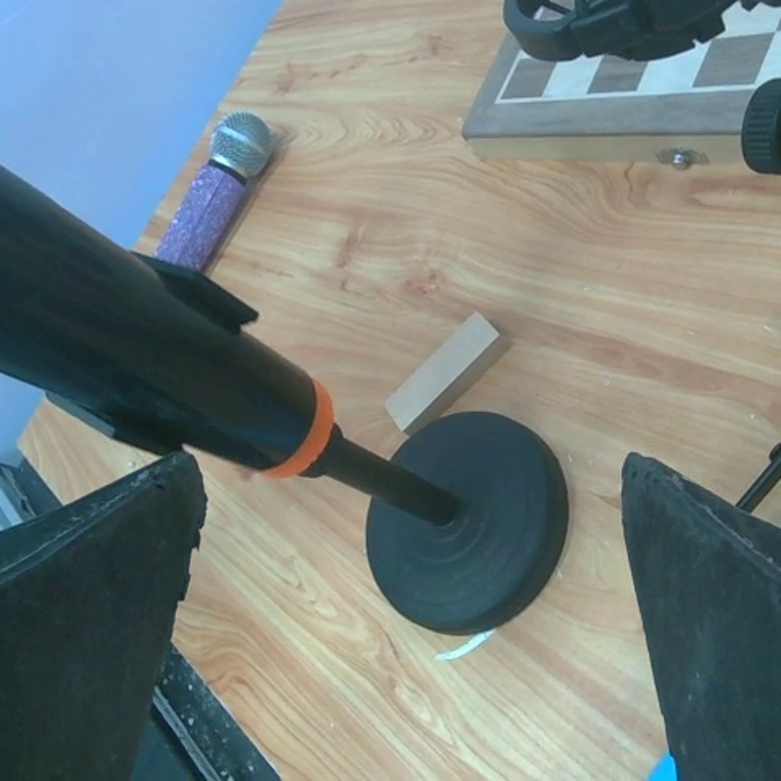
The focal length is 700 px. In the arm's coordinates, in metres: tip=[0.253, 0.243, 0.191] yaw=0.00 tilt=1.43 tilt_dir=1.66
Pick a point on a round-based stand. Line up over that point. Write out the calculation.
Round-based stand: pixel (461, 573)
Going straight down, the gripper lands at: (671, 618)
Gap right in the picture ≈ -0.089 m
Gap up in the picture ≈ 0.028 m
Picture right, in the arm's axes = (cos(yaw), sin(yaw)) = (cos(0.00), sin(0.00)) = (1.000, 0.000)
Picture up, in the arm's axes = (-sin(yaw), cos(yaw)) = (0.000, 1.000)
Move = gap right * picture right + gap up * picture up = -0.089 * (1.000, 0.000) + 0.028 * (0.000, 1.000) = (-0.089, 0.028) m
New position = tip + move = (0.253, 0.243) + (-0.089, 0.028) = (0.164, 0.271) m
Distance to move = sqrt((-0.089)^2 + 0.028^2) = 0.093 m
Already lined up (within 0.02 m)? 0.093 >= 0.02, so no
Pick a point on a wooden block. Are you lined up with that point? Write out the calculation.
Wooden block: pixel (466, 357)
Going straight down, the gripper lands at: (671, 618)
Gap right in the picture ≈ -0.082 m
Gap up in the picture ≈ 0.144 m
Picture right, in the arm's axes = (cos(yaw), sin(yaw)) = (cos(0.00), sin(0.00)) = (1.000, 0.000)
Picture up, in the arm's axes = (-sin(yaw), cos(yaw)) = (0.000, 1.000)
Move = gap right * picture right + gap up * picture up = -0.082 * (1.000, 0.000) + 0.144 * (0.000, 1.000) = (-0.082, 0.144) m
New position = tip + move = (0.253, 0.243) + (-0.082, 0.144) = (0.171, 0.387) m
Distance to move = sqrt((-0.082)^2 + 0.144^2) = 0.166 m
Lined up (within 0.02 m)? 0.166 >= 0.02, so no
